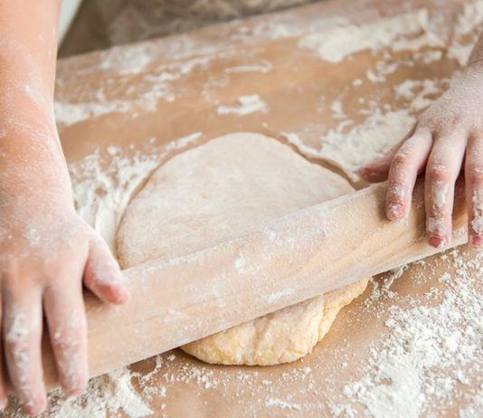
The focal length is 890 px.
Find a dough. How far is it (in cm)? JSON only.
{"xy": [225, 213], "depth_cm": 58.4}
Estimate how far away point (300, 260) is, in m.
0.511
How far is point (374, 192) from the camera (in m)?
0.539
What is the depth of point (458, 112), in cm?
55.8
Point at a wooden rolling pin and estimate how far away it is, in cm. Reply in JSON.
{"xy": [253, 277], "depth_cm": 50.5}
